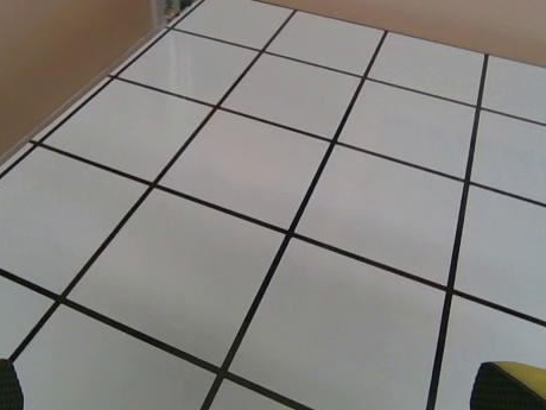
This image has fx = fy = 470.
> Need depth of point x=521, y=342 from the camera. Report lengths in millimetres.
261 millimetres.
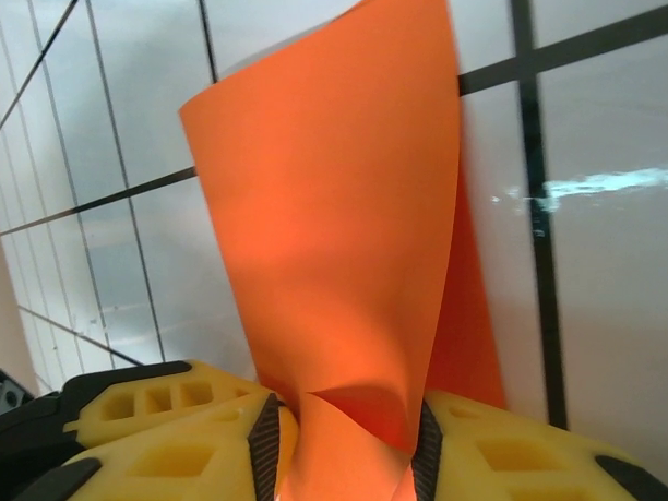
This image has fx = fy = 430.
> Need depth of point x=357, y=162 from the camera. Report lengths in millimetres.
103 millimetres.
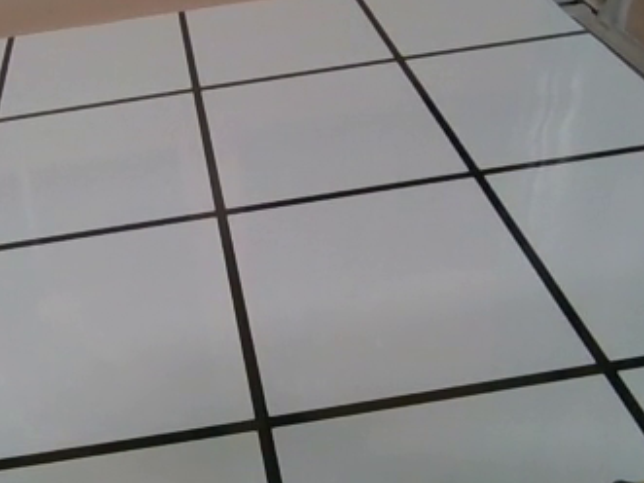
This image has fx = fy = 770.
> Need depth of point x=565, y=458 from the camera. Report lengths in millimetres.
211 millimetres.
